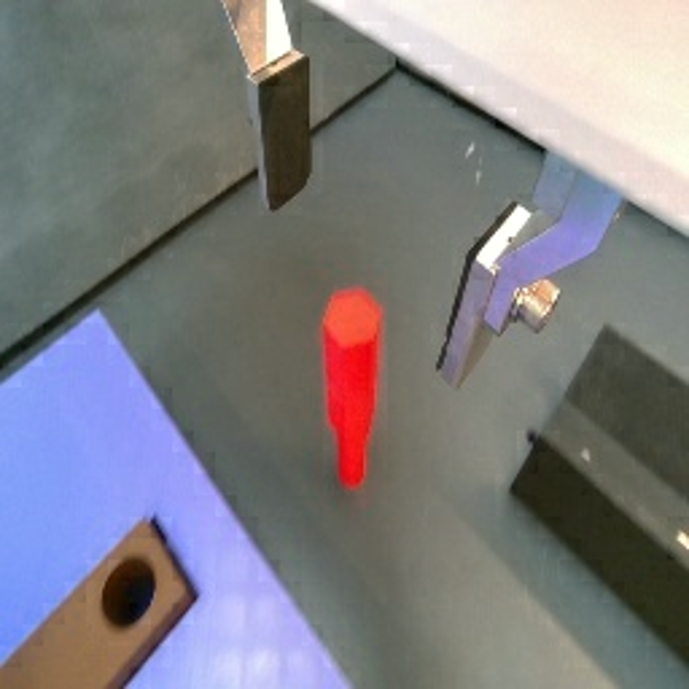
Q: Give me the depth of the point at (x=623, y=246). I need it in cm. Answer in JSON.
A: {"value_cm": 32}
Q: how far away is the point at (x=351, y=426) from the camera in this shot
I need it in cm. Answer in JSON.
A: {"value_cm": 19}
Q: Tell me how far it is between the point at (x=351, y=426) and the point at (x=318, y=283). I need it in cm. Answer in JSON.
A: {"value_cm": 13}
Q: what depth is the point at (x=318, y=283) at
I need it in cm. Answer in JSON.
A: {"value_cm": 31}
